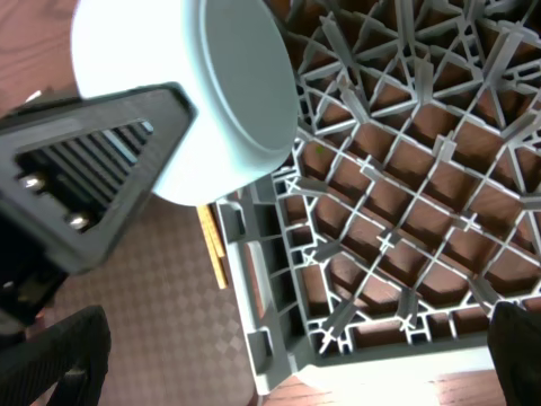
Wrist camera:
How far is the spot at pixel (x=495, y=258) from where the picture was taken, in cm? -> 27.2 centimetres
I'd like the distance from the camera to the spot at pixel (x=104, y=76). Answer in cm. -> 14.1 centimetres
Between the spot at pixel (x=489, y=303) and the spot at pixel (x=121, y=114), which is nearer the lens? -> The spot at pixel (x=121, y=114)
